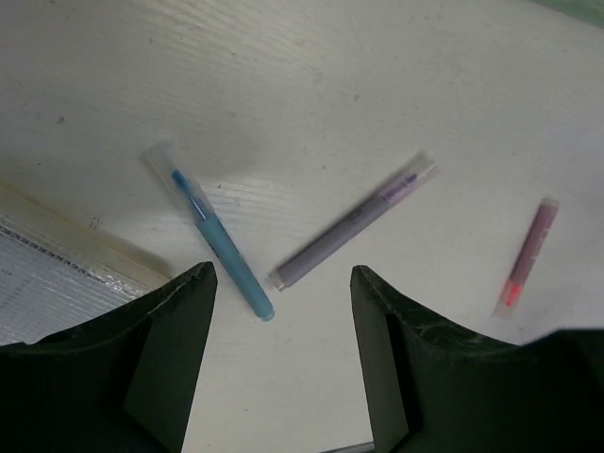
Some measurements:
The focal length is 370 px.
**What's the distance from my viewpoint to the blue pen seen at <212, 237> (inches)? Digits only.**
7.3

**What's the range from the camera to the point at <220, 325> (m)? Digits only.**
0.221

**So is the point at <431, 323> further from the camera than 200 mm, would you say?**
no

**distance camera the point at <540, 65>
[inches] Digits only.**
9.2

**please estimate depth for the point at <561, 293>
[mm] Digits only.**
397

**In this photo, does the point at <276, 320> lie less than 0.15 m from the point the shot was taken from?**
no

